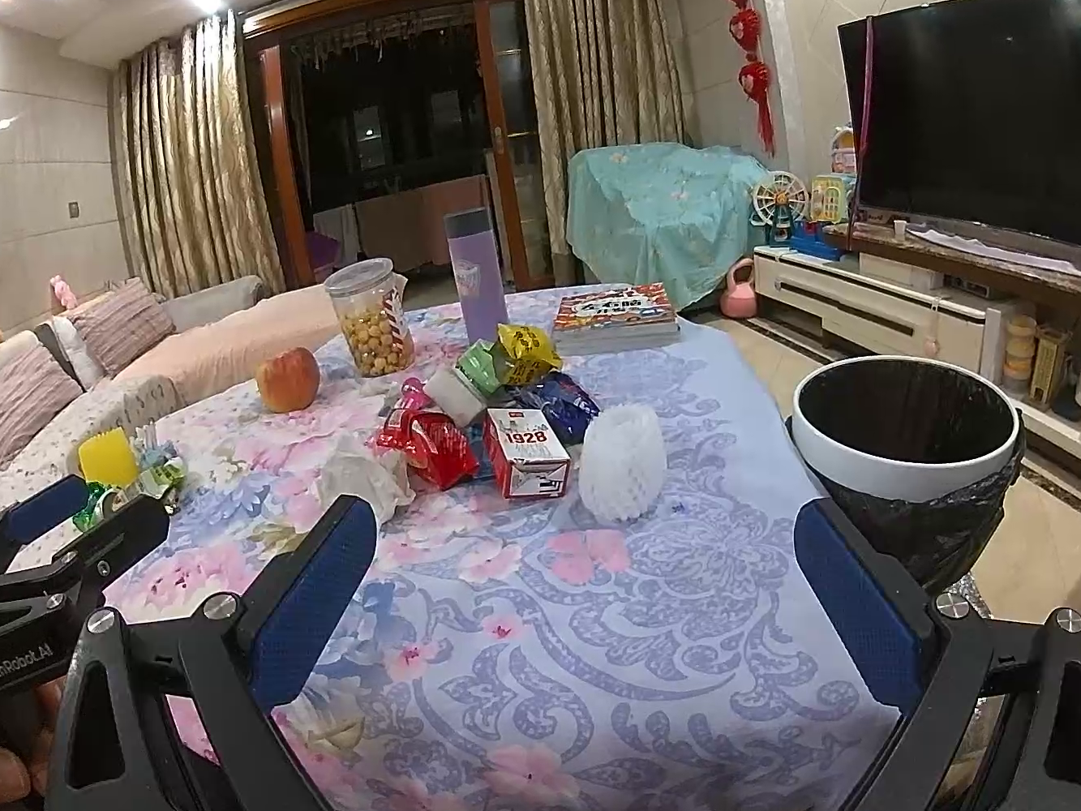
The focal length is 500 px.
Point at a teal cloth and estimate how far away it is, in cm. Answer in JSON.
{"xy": [655, 209], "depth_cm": 214.7}
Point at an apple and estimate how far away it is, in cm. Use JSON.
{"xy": [286, 378], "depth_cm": 56.0}
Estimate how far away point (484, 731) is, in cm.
18.3
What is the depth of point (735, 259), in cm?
209.6
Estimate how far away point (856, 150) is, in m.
1.448
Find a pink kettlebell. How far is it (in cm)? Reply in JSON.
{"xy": [741, 298], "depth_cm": 210.8}
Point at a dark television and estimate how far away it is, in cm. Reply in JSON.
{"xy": [988, 140], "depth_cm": 96.2}
